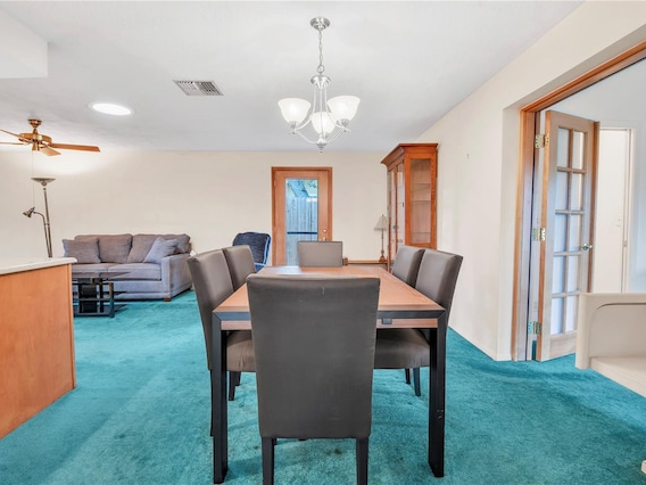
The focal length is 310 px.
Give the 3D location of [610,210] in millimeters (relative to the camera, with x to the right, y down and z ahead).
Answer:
(2833, -320, 3012)

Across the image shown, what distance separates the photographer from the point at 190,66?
2.29 meters

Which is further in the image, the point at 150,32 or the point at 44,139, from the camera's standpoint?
the point at 44,139

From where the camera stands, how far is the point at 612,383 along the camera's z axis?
2.08 meters

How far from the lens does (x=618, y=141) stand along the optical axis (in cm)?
291

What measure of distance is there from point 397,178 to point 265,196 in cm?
228

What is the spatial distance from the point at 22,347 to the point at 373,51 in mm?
2698

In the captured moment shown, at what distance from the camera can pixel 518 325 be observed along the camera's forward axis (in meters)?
2.40

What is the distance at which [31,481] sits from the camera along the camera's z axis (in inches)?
51.3

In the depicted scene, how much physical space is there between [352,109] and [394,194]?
2.25 metres

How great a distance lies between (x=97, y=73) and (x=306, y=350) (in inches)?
108

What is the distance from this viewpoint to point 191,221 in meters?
5.18

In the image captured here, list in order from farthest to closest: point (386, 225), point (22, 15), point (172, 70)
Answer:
point (386, 225), point (172, 70), point (22, 15)

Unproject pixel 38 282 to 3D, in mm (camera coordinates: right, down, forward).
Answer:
(-1620, 229, 1781)

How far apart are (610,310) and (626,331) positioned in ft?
0.35

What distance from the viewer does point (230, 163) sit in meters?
5.12

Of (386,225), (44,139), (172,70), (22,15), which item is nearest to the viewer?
(22,15)

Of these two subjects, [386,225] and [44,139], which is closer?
[44,139]

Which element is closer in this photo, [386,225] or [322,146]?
[322,146]

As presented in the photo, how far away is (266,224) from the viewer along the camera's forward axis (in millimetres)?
5172

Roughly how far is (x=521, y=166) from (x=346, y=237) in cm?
312

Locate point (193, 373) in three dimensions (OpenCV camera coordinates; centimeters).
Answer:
(-93, 95, 224)

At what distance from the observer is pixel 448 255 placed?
5.12 ft
